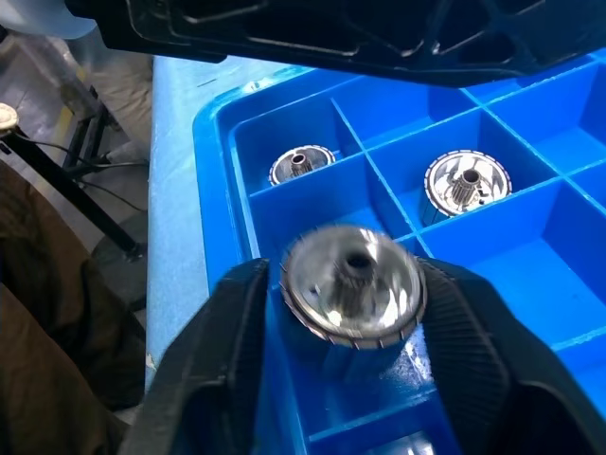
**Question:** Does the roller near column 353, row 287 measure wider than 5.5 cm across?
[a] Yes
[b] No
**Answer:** [b]

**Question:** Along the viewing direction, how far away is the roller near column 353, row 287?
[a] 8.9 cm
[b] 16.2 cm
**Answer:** [a]

